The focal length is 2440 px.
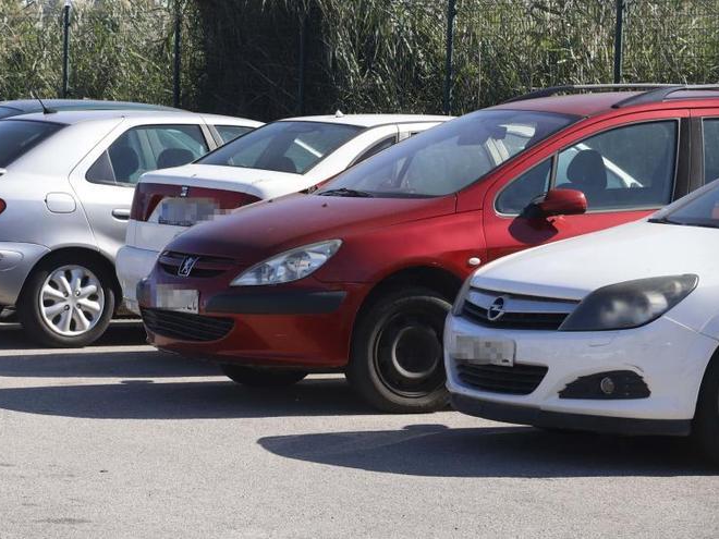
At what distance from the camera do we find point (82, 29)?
38.0 m

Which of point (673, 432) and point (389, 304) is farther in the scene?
point (389, 304)

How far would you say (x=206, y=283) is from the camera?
12821mm

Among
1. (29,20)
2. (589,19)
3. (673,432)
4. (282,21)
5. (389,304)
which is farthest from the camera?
(29,20)

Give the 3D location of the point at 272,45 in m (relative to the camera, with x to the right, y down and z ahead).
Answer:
(-1.06, -2.75, 29.86)

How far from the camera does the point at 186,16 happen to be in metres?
32.3

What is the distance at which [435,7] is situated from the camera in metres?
27.3

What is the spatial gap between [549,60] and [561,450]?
562 inches

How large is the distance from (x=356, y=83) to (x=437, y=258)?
15.3 m

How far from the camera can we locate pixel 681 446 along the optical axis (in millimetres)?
11497

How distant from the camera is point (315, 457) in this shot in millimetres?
10913

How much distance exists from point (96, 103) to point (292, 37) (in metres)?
10.2

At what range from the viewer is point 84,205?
657 inches

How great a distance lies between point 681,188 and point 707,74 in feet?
33.8

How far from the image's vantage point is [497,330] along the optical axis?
35.5 feet

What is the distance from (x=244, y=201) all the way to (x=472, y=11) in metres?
12.2

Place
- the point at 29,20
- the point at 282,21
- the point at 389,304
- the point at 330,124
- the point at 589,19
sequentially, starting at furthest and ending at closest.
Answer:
the point at 29,20 → the point at 282,21 → the point at 589,19 → the point at 330,124 → the point at 389,304

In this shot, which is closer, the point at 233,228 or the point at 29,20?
the point at 233,228

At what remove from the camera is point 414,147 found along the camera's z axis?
14223 mm

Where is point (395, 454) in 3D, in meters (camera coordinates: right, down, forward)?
(0.17, 0.84, 11.07)

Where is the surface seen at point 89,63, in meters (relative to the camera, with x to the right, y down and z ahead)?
(-4.10, -3.13, 37.10)

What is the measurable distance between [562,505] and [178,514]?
1.51m

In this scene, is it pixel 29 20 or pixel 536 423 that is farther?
pixel 29 20
